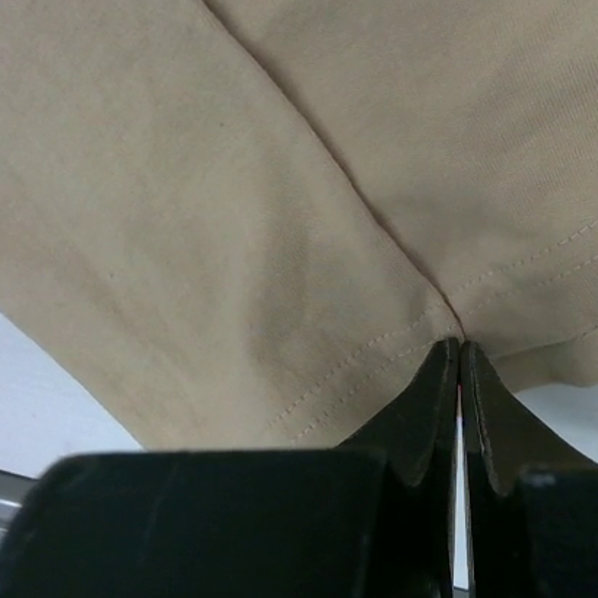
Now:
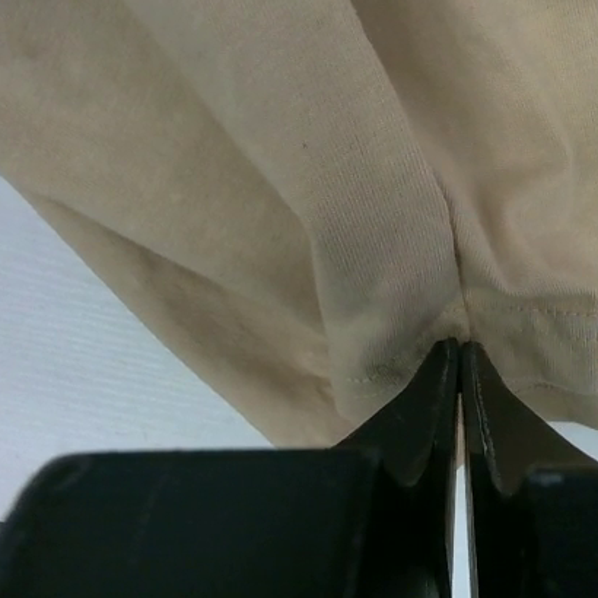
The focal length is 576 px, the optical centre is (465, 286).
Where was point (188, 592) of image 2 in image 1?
on the gripper
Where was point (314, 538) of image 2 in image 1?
on the gripper
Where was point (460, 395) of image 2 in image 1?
on the gripper
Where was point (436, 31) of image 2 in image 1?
out of view
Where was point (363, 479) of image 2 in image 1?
on the gripper
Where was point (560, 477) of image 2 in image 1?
on the gripper
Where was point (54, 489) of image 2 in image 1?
on the gripper
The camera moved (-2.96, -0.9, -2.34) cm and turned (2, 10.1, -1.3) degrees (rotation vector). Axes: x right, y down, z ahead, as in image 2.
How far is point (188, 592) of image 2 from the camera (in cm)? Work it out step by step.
Match in image 1: it moves with the camera, so can't triangulate
Depth by eye ≈ 2.9 cm
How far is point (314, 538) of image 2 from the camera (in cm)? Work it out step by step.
Match in image 1: it moves with the camera, so can't triangulate
Depth by eye ≈ 3.1 cm
